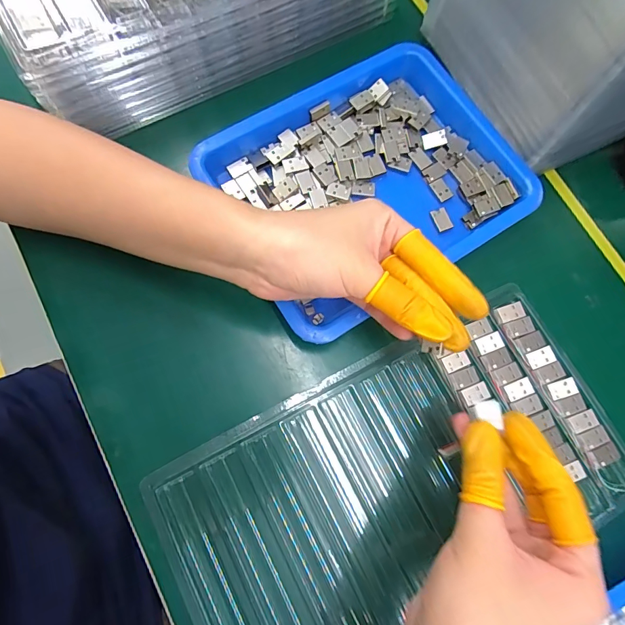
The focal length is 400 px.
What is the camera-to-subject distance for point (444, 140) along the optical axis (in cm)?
31.5

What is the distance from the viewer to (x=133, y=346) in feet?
0.934

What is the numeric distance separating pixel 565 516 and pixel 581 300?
0.599 ft

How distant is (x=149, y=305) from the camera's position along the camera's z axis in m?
0.293

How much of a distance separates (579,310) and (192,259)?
0.936 ft

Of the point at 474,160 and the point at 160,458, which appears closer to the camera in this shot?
the point at 160,458

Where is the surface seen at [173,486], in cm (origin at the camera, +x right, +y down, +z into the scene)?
(-8.7, 10.9, 25.1)

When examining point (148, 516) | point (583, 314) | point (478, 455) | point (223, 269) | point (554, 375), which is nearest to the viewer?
point (478, 455)

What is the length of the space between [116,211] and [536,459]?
26.5 cm

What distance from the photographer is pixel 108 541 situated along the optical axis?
0.347m

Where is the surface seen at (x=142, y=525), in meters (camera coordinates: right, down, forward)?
(-0.105, 0.131, 0.247)

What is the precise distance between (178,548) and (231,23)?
0.354 m

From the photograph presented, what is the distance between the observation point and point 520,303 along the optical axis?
0.289m

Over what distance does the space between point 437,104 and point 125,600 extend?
0.507 m

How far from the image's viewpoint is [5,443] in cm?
36.0

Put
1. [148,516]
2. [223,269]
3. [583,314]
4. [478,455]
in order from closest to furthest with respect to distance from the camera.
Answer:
[478,455]
[223,269]
[148,516]
[583,314]

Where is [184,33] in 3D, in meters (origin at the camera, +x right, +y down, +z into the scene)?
(-0.087, -0.190, 0.272)

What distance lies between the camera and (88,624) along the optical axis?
304mm

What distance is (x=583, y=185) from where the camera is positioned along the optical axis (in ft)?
1.067

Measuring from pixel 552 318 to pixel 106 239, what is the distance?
325 mm

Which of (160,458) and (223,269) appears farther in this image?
(160,458)

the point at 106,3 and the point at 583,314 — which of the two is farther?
the point at 583,314

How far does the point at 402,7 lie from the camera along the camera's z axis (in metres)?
0.350
